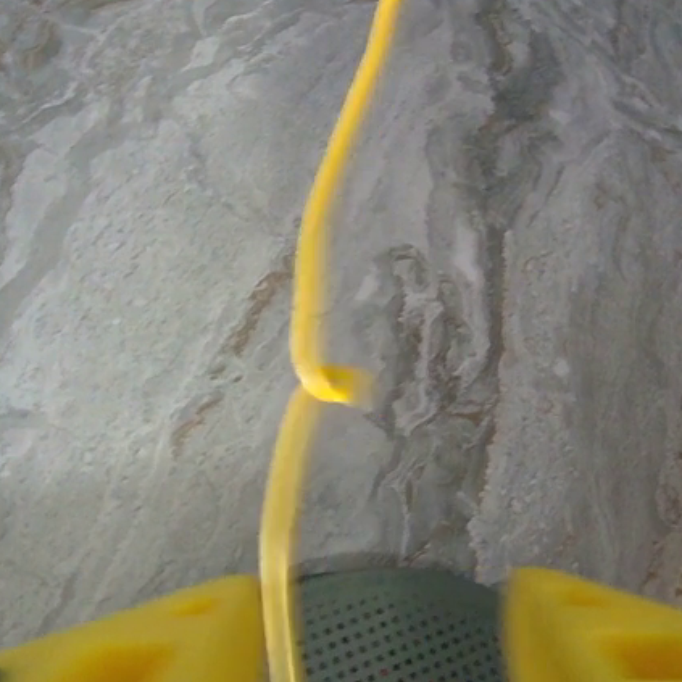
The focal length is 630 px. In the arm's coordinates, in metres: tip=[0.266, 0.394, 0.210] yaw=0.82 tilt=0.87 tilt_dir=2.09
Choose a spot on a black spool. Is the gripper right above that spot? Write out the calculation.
Black spool: pixel (395, 668)
Going straight down, the gripper lands at: (236, 613)
Gap right in the image ≈ 0.045 m
Gap up in the image ≈ -0.018 m
Image right, in the arm's axes = (cos(yaw), sin(yaw)) = (cos(0.82), sin(0.82)) = (0.682, 0.731)
Image up, in the arm's axes = (-sin(yaw), cos(yaw)) = (-0.731, 0.682)
Move = gap right × image right + gap up × image up = 0.045 × (0.682, 0.731) + (-0.018) × (-0.731, 0.682) = (0.044, 0.021) m
Target = tip + move = (0.266, 0.394) + (0.044, 0.021) = (0.310, 0.415) m
Length of the move = √(0.044² + 0.021²) = 0.049 m
Lined up (within 0.02 m)? 0.049 ≥ 0.02, so no
